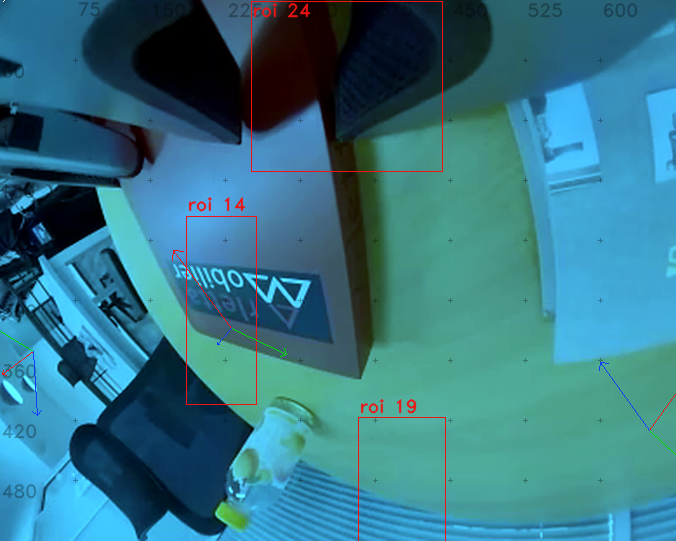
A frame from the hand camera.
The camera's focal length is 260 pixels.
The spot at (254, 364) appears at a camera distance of 308 millimeters.
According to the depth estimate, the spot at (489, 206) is 123 millimeters from the camera.
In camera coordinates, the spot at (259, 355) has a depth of 290 millimeters.
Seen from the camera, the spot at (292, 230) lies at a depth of 120 millimeters.
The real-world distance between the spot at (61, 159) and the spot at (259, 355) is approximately 267 millimeters.
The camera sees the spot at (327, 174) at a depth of 106 millimeters.
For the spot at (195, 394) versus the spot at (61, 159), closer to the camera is the spot at (61, 159).
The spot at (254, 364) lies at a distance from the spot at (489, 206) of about 297 millimeters.
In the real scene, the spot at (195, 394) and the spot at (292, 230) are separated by 747 millimeters, point to point.
